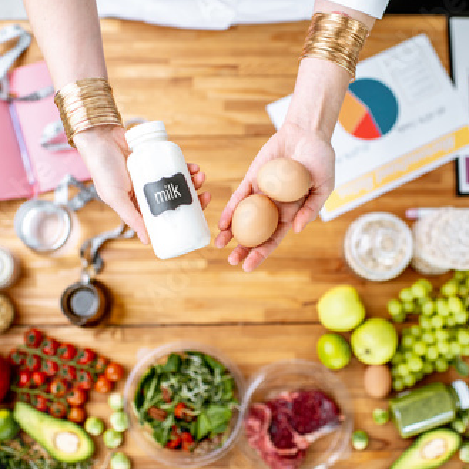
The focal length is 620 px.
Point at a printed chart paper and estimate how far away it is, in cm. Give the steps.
Position in the image: (392, 124)
Edge pixels: (320, 214), (442, 66)
Apparent span = sqrt((442 - 320)^2 + (214 - 66)^2) = 192 px
Real span: about 27.6 cm
Distance from the camera = focal length * real span / apparent span = 620 * 27.6 / 192 = 89.1 cm
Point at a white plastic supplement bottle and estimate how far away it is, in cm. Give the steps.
Position in the image: (166, 193)
Edge pixels: (141, 124), (186, 253)
Apparent span = sqrt((186 - 141)^2 + (253 - 124)^2) = 137 px
Real span: about 14.1 cm
Distance from the camera = focal length * real span / apparent span = 620 * 14.1 / 137 = 63.8 cm
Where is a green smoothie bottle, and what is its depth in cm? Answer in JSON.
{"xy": [429, 406], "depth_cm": 80.7}
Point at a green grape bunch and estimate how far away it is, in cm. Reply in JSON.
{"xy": [435, 327], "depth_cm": 81.4}
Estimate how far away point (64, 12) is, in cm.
66.2
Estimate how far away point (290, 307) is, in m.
0.863
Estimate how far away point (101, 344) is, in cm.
84.8
